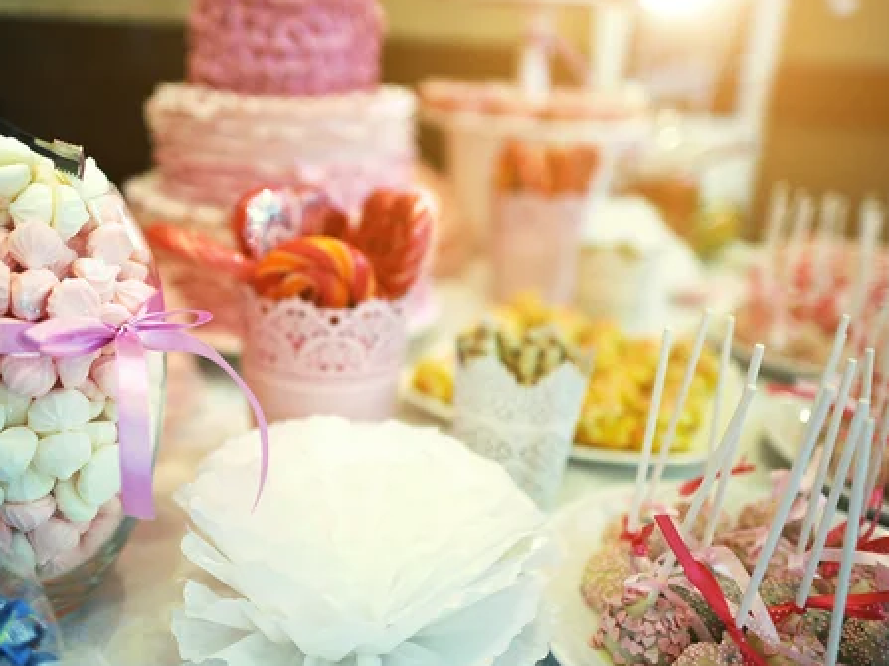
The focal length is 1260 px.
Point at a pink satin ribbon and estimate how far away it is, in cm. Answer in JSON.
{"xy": [76, 342], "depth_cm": 60.0}
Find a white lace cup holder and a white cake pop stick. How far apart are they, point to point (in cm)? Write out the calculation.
White lace cup holder: pixel (323, 356), depth ≈ 78.9 cm
White cake pop stick: pixel (786, 499), depth ≈ 58.1 cm
Offset in the image plane ≈ 22.0 cm
Depth offset = 78.9 − 58.1 = 20.8 cm
Straight-line distance = √(offset in the image plane² + depth offset²) = √(22.0² + 20.8²) = 30.3 cm
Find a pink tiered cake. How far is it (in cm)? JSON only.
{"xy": [271, 112], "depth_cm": 94.8}
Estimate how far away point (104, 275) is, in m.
0.62
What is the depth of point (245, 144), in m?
0.96
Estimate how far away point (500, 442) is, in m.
0.77
